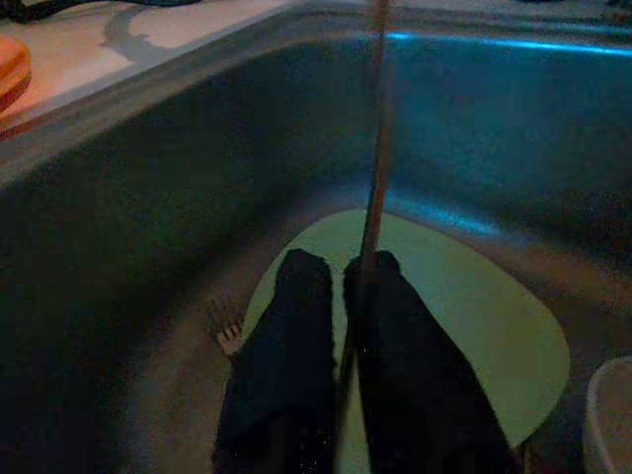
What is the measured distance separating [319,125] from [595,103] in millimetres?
191

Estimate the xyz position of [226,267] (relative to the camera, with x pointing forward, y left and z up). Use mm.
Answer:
(317, 73, -27)

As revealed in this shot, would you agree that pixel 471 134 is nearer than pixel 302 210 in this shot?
Yes

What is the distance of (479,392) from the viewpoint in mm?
61

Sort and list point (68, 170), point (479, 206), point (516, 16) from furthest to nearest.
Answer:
point (479, 206)
point (516, 16)
point (68, 170)

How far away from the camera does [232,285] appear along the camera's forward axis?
315 mm

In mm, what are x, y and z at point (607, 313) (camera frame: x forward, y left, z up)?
(269, -199, -54)

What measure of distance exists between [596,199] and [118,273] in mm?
320

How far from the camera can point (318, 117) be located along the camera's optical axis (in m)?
0.325

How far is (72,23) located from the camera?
38.9cm

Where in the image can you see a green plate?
(464, 337)

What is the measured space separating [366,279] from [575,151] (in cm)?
24.4

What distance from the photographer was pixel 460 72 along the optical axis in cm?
27.3

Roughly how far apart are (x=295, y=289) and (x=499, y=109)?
25.2 cm

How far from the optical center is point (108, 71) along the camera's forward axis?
27.1cm

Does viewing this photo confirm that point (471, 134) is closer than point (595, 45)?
No

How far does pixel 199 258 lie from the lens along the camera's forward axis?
0.300m

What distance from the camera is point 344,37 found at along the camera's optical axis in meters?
0.296

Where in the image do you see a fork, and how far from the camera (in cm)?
(225, 331), 29.2 cm
